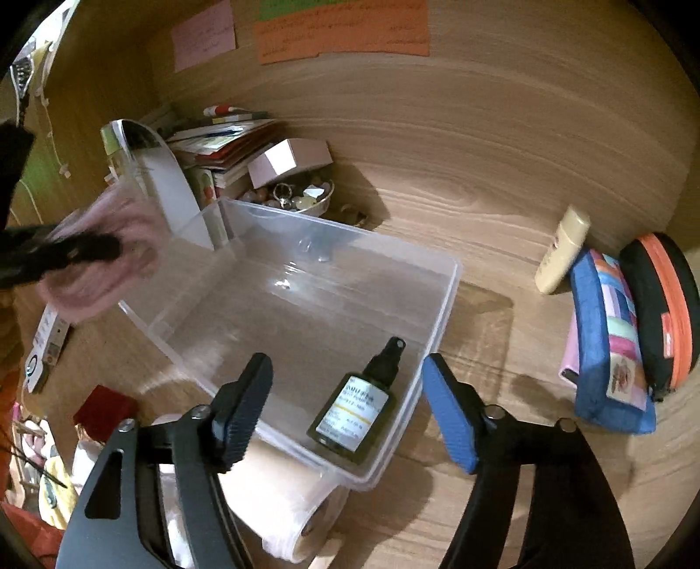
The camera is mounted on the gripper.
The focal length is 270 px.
Who's closer to the camera, the spot at pixel (355, 319) or the spot at pixel (184, 122)? Format: JSON
Answer: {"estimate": "spot at pixel (355, 319)"}
Can you estimate how far the spot at pixel (235, 375) is from the spot at pixel (355, 319)? Use inches. Roughly is fine. Format: JSON
Answer: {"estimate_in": 5}
Find the distance between the spot at pixel (208, 372) and the camera. Use inches. Roughly is fine. Format: JSON
Answer: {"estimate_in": 8}
How far is the spot at pixel (184, 122) away from the spot at pixel (514, 192)? Use inches. Roughly is fine. Format: JSON
Answer: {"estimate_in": 19}
What's the depth of the spot at pixel (514, 192) in this frame? Use inches. Roughly is fine. Format: JSON
Answer: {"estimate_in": 9}
Depth reading at the spot at pixel (526, 312)? Use inches. Roughly is fine. Format: JSON
Answer: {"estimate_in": 9}
